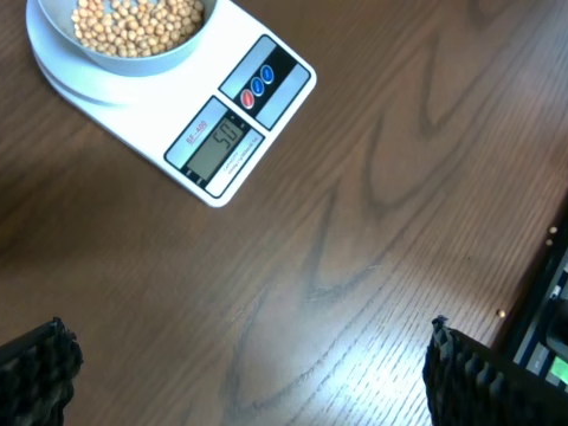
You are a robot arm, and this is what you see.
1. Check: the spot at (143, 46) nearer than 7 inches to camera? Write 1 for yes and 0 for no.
0
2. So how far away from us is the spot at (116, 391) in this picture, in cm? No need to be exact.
around 28 centimetres
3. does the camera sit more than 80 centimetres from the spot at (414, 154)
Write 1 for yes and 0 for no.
0
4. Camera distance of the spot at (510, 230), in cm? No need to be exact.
around 38 centimetres
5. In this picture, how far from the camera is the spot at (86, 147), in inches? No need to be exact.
around 12 inches
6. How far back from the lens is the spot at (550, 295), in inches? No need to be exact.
around 14 inches
